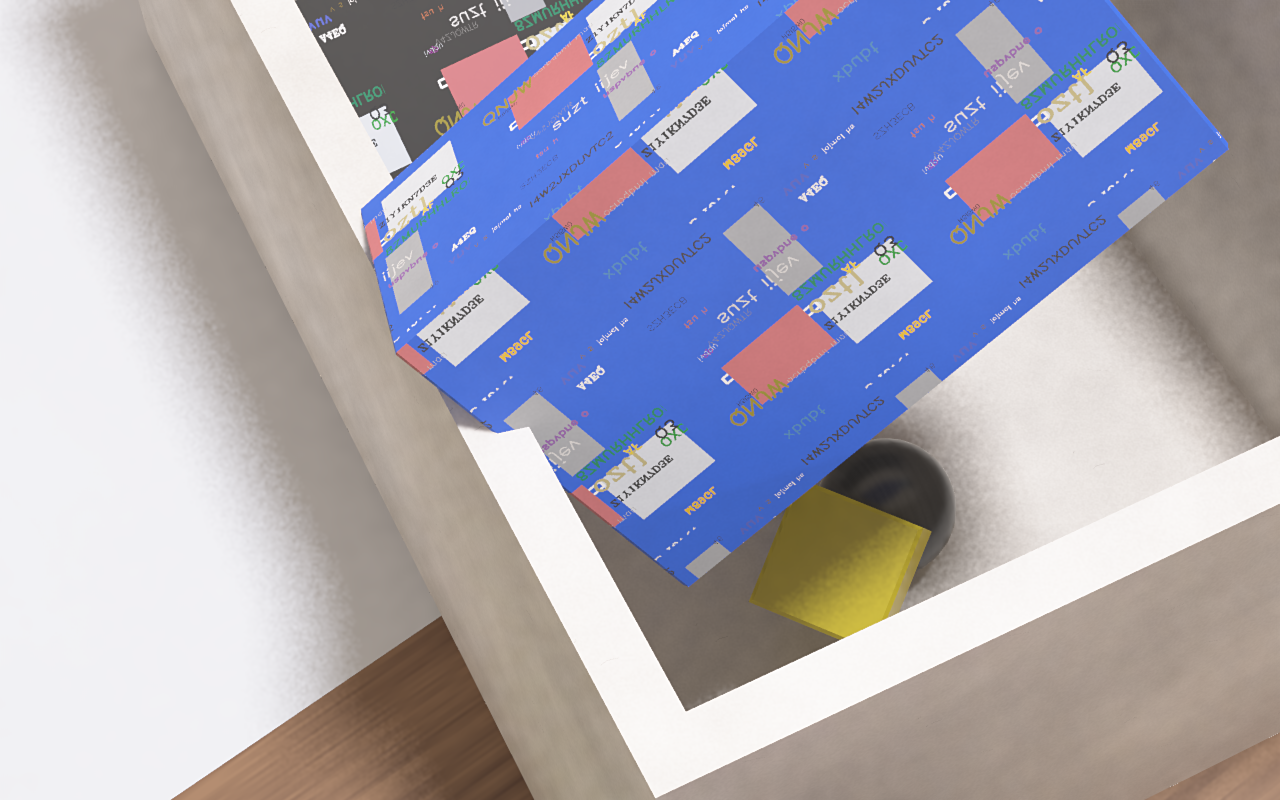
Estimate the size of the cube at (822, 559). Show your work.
Real span ≈ 3.7 cm
Endpoints: (773, 540), (906, 593)
Span in the image = √((906 - 773)² + (593 - 540)²) = 143 px
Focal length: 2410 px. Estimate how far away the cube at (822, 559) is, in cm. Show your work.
Depth = focal length · real span / span in the image = 2410 · 3.7 / 143 = 62.4 cm
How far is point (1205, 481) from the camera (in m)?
0.520
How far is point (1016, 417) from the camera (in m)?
0.723
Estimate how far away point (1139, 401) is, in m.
0.725
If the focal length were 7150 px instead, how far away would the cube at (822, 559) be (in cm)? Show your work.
Depth = focal length · real span / span in the image = 7150 · 3.7 / 143 = 185.0 cm
